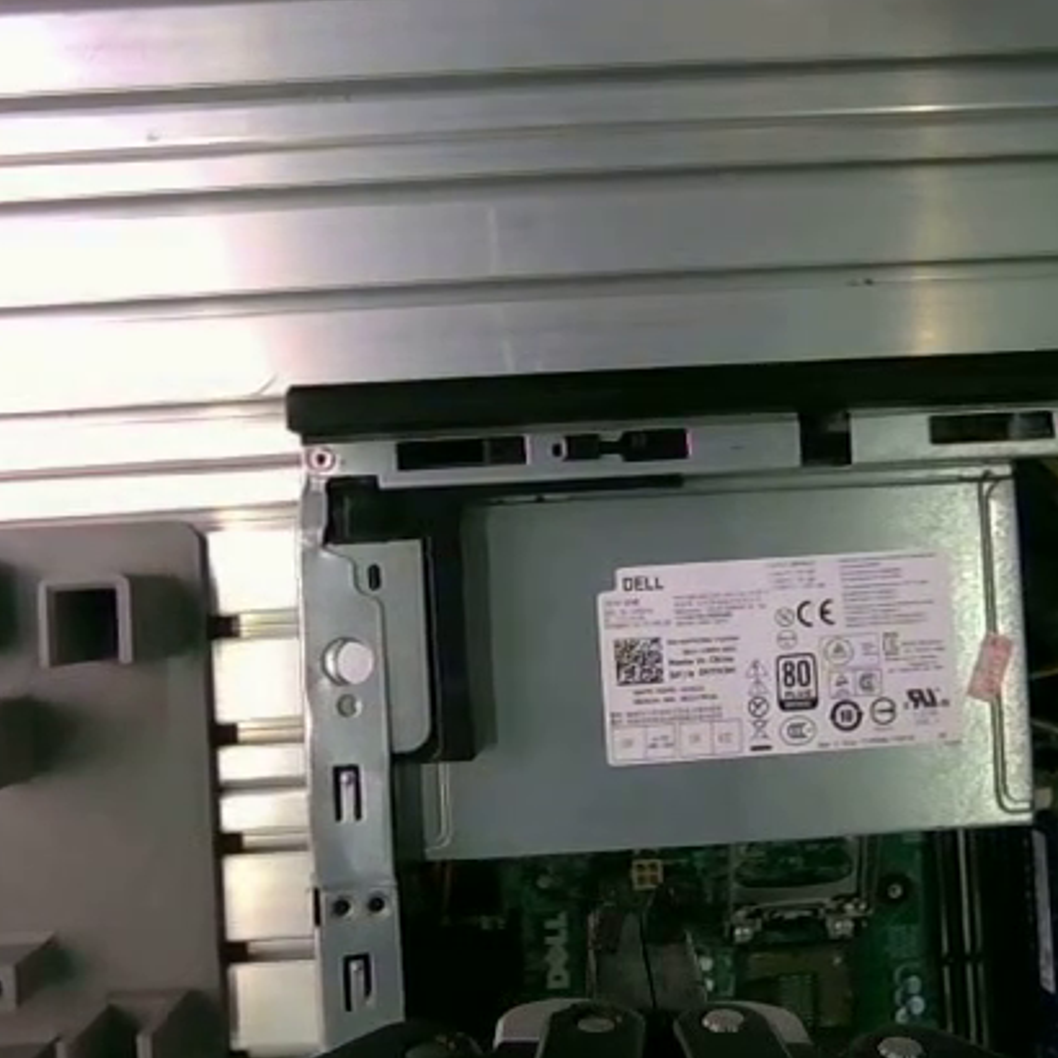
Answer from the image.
Query: real length of the power supply at pixel (713, 690)? I need it in cm.
Result: 12.0 centimetres
Query: Ignore everything else; how wide is the power supply at pixel (713, 690)? I need it in cm.
Result: 7.8 centimetres
Query: So how far away from us is the power supply at pixel (713, 690) in this picture? I need it in cm.
Result: 22.2 centimetres
